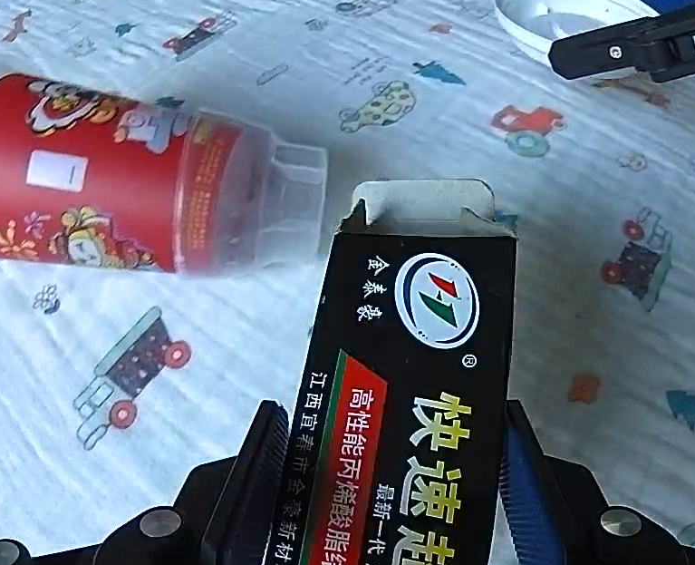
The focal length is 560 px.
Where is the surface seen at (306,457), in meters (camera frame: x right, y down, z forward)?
(-0.008, 0.034, 0.107)

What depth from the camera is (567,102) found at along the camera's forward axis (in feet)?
0.924

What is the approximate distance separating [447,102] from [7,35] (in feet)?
1.153

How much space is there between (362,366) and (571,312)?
0.124m

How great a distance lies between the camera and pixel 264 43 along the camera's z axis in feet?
1.039

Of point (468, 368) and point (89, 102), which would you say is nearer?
point (468, 368)

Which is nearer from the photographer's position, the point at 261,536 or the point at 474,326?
the point at 261,536

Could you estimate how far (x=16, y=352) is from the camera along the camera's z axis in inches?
8.04

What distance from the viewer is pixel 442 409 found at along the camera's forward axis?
109mm

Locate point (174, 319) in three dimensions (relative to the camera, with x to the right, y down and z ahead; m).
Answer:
(-0.068, 0.014, 0.211)

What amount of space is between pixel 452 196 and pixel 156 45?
0.265 metres

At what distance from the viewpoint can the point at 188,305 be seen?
0.705 ft

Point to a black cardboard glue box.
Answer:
(388,460)

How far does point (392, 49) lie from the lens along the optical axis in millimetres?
310

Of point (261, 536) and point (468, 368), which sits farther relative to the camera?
point (468, 368)

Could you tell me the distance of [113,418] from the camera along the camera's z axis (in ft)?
0.619

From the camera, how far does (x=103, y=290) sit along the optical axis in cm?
22.0

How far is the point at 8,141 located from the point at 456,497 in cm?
18.1
